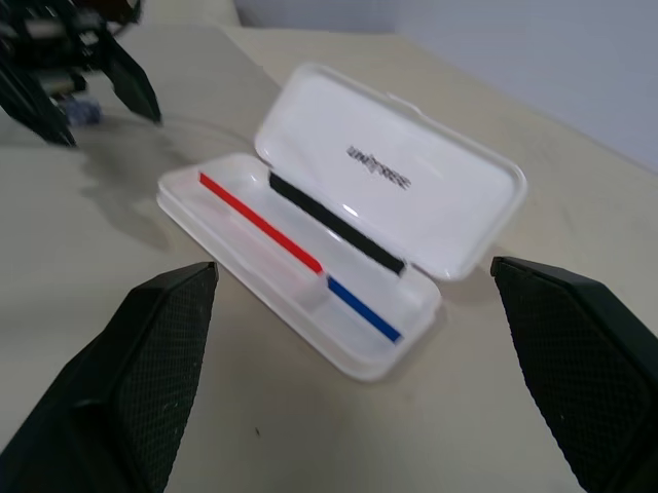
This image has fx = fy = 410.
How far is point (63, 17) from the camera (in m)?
0.24
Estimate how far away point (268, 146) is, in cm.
32.0
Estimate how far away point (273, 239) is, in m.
0.28
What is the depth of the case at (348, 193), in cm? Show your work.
True span ≈ 16.2 cm
Edges: (257, 295), (421, 113)
Apparent span = √((421 - 257)² + (295 - 113)²) = 245 px
Depth = focal length × true span / apparent span = 410 × 16.2 / 245 = 27.1 cm
